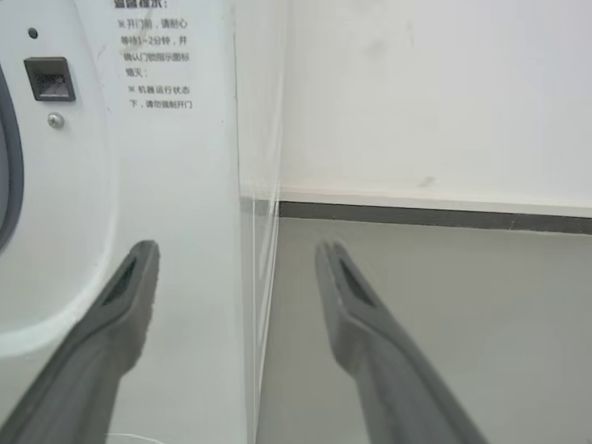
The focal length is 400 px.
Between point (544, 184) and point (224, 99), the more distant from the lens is point (544, 184).
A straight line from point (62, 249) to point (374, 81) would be 66.0 cm long.
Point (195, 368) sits 29.7 cm from the camera.
